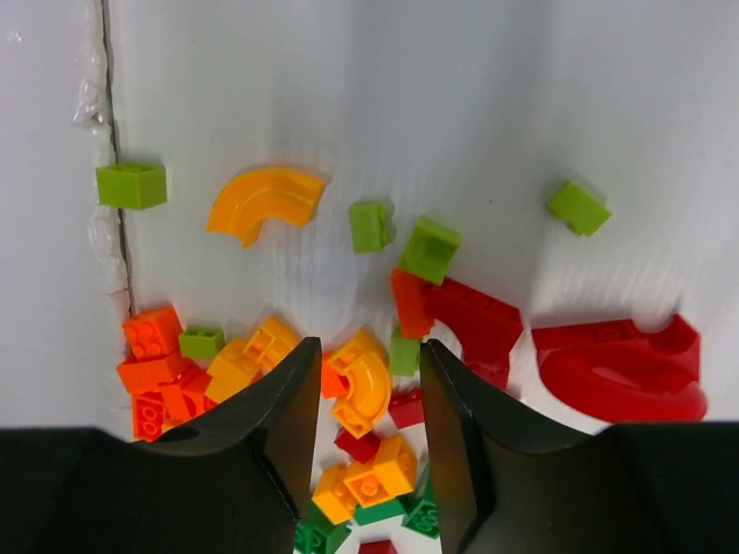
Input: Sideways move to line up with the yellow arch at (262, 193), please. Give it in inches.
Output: Roughly 1.4 inches to the left for the yellow arch at (262, 193).
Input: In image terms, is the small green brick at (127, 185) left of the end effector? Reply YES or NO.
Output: YES
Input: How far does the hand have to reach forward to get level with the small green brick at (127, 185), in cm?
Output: The small green brick at (127, 185): 4.4 centimeters.
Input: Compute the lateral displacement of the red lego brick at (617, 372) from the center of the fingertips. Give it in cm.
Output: From here, 7.6 centimeters to the right.
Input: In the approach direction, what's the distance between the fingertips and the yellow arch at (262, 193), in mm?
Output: Looks like 42 millimeters.
